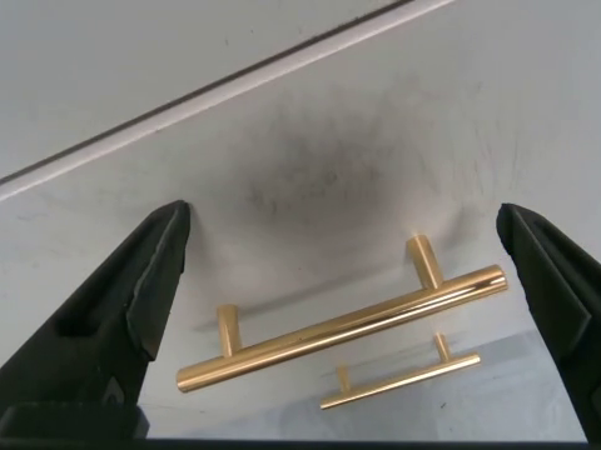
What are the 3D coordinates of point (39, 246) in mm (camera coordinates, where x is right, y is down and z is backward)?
(-89, 7, -142)

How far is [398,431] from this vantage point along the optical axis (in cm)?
55.7

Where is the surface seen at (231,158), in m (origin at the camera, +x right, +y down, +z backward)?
(-0.021, -0.021, -0.126)

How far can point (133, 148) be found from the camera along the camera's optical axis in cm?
11.9

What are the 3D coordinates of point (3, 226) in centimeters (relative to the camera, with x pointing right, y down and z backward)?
(-9.5, 0.1, -13.4)

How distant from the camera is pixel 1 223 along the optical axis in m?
0.132

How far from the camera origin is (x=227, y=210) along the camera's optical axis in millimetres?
143

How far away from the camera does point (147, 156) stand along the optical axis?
0.398 feet

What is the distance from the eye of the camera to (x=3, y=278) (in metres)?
0.153

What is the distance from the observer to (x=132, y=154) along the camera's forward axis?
0.120 metres

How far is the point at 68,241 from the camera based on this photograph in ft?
0.464

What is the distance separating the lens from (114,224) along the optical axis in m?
0.138
